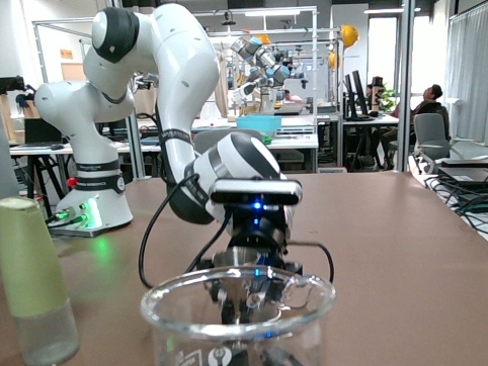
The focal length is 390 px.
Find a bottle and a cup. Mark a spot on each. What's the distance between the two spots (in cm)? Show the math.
Bottle: at (31, 278), depth ≈ 50.5 cm
Cup: at (237, 354), depth ≈ 10.5 cm
Offset in the image plane ≈ 32.0 cm
Depth offset = 50.5 − 10.5 = 40.0 cm
Total distance = √(offset in the image plane² + depth offset²) = √(32.0² + 40.0²) = 51.2 cm
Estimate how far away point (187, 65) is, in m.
0.676
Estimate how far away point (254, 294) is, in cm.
15.0
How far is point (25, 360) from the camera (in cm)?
54.4
